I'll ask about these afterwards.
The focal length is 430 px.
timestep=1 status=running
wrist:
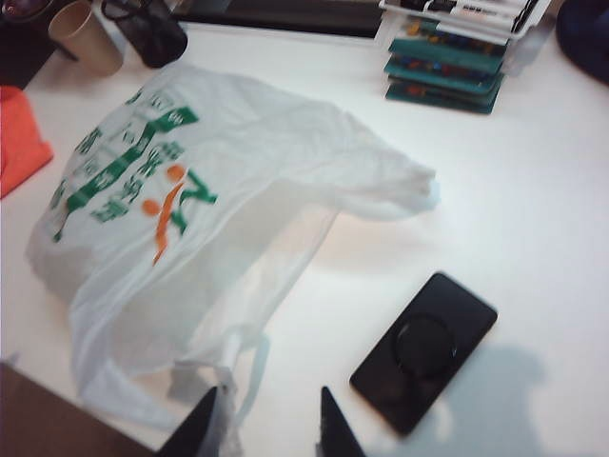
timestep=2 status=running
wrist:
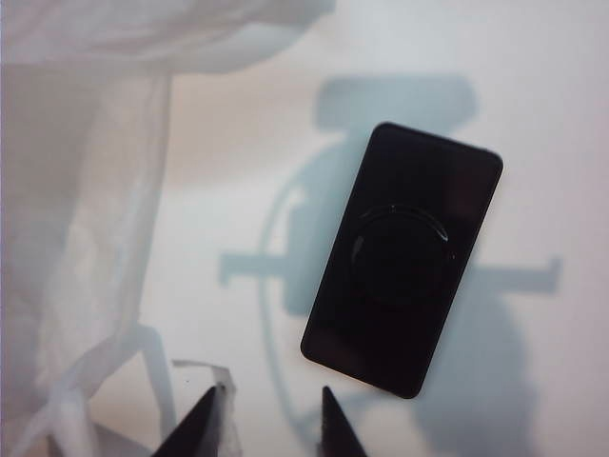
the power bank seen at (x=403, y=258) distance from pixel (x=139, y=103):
0.188 m
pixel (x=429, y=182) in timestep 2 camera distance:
0.232 m
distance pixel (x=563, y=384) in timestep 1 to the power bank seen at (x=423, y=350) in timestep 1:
0.120 m
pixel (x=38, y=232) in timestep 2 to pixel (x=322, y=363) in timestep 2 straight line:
0.199 m
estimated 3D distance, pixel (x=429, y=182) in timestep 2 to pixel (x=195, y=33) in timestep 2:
0.169 m
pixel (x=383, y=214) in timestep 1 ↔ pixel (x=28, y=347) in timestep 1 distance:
0.468 m
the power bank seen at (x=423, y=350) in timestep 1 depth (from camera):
0.402 m
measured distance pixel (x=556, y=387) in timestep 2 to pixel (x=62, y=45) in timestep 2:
0.359 m
